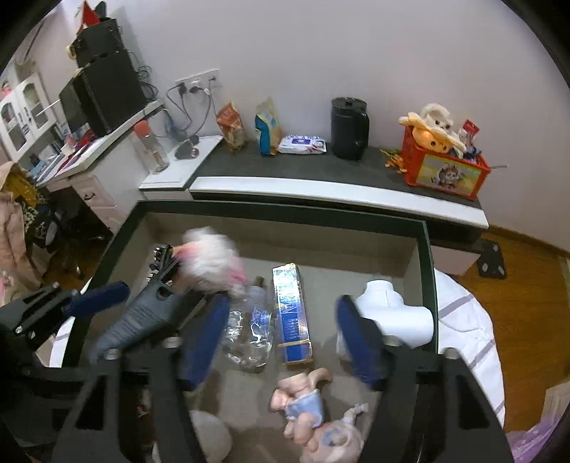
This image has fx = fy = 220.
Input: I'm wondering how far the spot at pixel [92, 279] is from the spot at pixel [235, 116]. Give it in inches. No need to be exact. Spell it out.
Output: thirty-six inches
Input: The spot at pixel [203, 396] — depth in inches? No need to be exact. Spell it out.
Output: five inches
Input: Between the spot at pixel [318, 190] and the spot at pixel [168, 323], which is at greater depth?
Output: the spot at pixel [318, 190]
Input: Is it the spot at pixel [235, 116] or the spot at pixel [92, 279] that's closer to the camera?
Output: the spot at pixel [92, 279]
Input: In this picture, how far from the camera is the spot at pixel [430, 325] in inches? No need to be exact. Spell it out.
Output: four inches
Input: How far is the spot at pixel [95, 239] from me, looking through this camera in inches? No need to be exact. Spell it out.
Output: fifty-four inches
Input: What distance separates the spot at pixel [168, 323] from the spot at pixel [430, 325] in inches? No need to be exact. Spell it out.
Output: six inches
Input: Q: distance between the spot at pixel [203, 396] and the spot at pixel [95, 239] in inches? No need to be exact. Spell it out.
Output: seventy-seven inches
